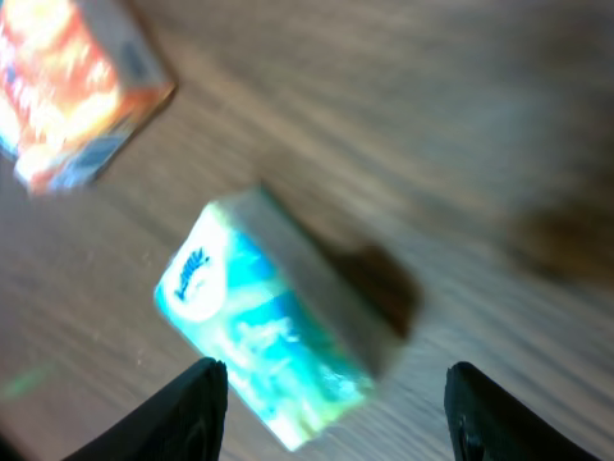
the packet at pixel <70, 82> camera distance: 132 millimeters
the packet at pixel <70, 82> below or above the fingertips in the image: Above
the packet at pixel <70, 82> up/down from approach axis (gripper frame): Up: 59 millimeters
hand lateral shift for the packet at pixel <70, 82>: Left: 86 millimeters
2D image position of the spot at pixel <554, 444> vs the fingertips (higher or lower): Lower
